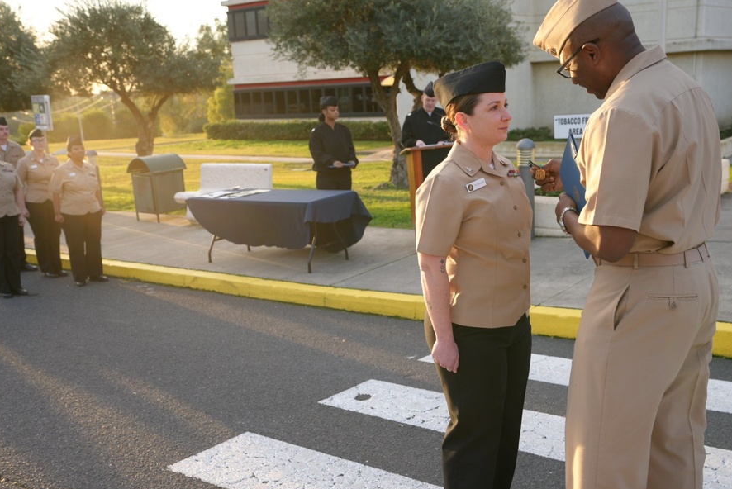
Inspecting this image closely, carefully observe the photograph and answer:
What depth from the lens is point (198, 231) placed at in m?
13.0

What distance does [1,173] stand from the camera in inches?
382

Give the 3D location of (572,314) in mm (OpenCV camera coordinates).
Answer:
(1852, 625, 6729)

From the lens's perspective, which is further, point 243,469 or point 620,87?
point 243,469

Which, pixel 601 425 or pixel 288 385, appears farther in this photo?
pixel 288 385

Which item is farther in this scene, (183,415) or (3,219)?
(3,219)

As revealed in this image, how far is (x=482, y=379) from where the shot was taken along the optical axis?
319cm

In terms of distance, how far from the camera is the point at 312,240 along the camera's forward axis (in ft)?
31.4

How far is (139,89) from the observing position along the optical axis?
937 inches

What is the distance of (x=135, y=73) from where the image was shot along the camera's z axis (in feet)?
76.9

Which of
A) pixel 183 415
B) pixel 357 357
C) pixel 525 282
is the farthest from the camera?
pixel 357 357

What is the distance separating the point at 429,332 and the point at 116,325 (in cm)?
535

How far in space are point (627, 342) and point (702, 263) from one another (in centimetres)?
39

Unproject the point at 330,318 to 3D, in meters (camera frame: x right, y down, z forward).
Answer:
(-0.36, 0.76, 7.71)

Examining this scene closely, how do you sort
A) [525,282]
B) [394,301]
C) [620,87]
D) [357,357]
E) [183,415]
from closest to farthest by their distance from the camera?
[620,87] < [525,282] < [183,415] < [357,357] < [394,301]

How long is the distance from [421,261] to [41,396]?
13.0 ft

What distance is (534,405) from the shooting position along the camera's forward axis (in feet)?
17.0

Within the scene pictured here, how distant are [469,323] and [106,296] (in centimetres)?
709

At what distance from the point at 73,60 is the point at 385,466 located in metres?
21.6

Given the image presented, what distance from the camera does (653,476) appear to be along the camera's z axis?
2771 mm

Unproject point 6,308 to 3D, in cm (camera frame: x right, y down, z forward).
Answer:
(-425, 76, 886)

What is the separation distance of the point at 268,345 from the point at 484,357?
12.9 ft

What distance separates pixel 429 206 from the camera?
3.10 m
